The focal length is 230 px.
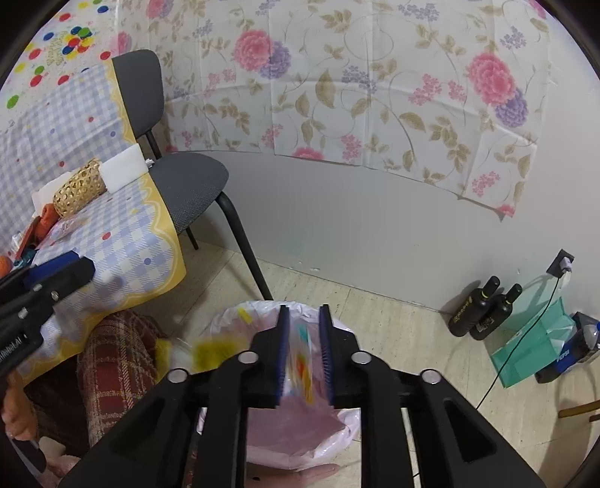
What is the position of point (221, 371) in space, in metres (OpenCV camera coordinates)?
(-0.026, 0.038, 0.066)

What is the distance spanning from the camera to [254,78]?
0.406 meters

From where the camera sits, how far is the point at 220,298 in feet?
2.425

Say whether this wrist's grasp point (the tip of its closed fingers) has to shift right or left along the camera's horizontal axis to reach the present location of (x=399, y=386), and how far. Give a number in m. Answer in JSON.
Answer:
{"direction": "right", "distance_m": 0.032}

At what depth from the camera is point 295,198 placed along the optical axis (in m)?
0.604

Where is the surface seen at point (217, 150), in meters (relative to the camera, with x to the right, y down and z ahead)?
(-0.245, -0.304, 0.588)

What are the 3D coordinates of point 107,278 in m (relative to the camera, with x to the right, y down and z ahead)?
(-0.241, 0.028, 0.210)

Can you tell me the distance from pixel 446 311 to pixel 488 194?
433mm

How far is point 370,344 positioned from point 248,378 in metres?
0.624

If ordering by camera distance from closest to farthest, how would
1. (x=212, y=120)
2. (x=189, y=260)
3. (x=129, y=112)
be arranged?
(x=129, y=112)
(x=212, y=120)
(x=189, y=260)

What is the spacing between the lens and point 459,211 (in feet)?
1.423

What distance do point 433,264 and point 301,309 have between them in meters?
0.408

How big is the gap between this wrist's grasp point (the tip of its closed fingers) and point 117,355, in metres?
0.263

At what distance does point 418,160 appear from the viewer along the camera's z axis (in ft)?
1.339

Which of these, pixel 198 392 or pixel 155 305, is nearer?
pixel 198 392

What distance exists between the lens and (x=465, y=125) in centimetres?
31.0

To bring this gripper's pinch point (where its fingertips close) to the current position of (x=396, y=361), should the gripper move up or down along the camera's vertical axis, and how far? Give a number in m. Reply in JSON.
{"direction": "down", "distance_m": 0.262}

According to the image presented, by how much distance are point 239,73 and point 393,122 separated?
369 millimetres

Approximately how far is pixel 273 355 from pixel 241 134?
0.586m

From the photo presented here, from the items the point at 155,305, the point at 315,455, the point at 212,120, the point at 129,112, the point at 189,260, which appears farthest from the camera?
the point at 189,260

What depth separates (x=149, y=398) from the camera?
0.048 meters

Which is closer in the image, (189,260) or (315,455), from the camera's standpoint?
(315,455)

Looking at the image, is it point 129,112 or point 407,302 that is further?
point 407,302

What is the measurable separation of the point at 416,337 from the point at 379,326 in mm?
124

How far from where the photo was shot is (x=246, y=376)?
6.8 centimetres

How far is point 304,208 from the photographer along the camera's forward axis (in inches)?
24.20

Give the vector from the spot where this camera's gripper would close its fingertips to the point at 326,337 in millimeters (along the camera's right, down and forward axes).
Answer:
(9, -3, -37)
